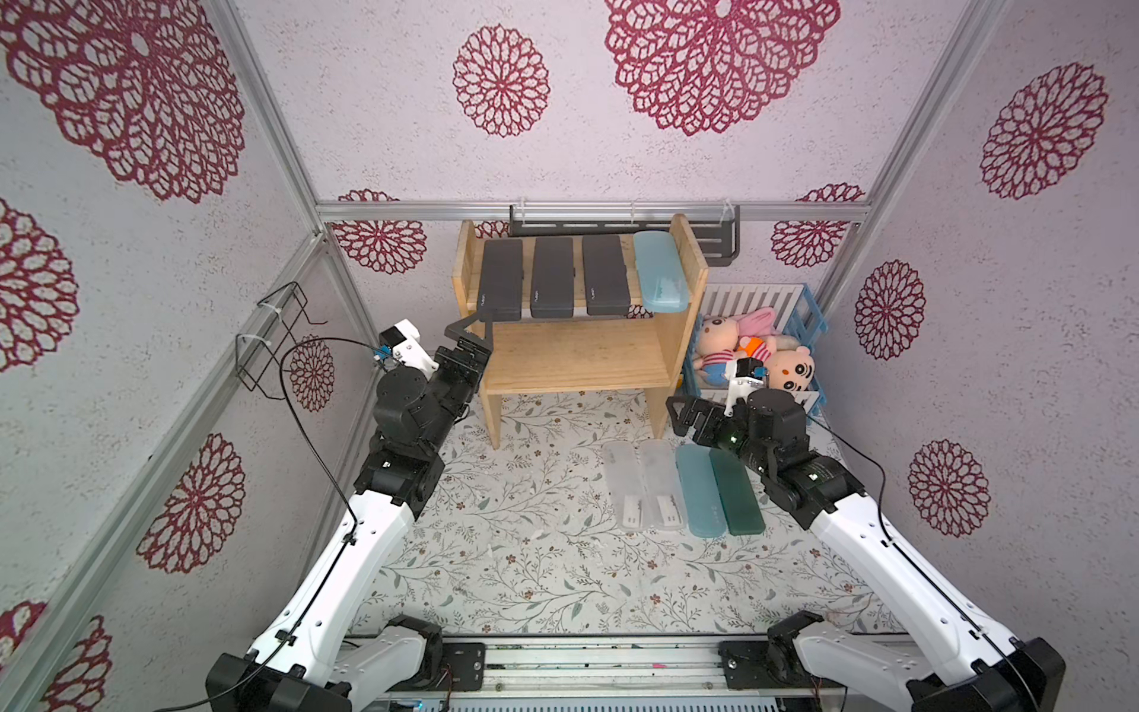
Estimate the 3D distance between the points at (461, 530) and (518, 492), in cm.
14.1
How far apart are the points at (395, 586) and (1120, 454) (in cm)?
109.6
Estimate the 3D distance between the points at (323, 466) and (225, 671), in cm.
18.6
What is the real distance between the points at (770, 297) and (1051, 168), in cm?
53.6
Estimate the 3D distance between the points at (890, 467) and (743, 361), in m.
0.54
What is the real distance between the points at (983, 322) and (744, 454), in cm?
49.7
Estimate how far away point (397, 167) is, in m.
0.89
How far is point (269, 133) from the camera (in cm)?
80.8
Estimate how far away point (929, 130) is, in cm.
81.6
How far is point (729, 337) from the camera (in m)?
1.06
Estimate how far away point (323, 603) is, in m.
0.42
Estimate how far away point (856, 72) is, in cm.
77.6
